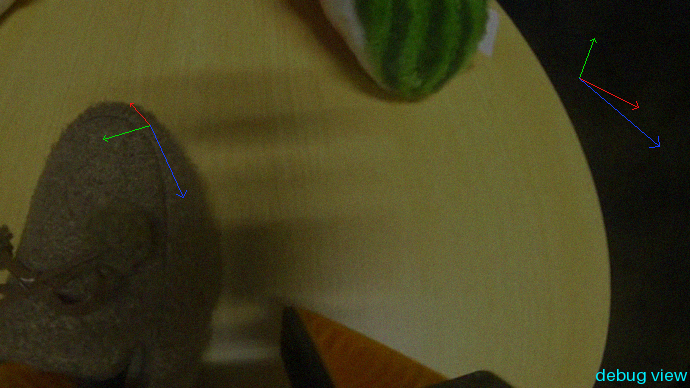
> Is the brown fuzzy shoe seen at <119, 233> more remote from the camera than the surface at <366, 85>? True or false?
False.
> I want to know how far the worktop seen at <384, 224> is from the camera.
About 20.2 cm from the camera.
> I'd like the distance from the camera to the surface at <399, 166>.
About 21.7 cm from the camera.
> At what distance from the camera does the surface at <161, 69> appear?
Maybe 21.4 cm.
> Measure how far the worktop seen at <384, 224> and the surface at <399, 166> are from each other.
Estimated: 4.0 cm.
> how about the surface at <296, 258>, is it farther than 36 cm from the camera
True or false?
False.
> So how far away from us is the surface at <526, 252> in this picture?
21.3 cm or so.
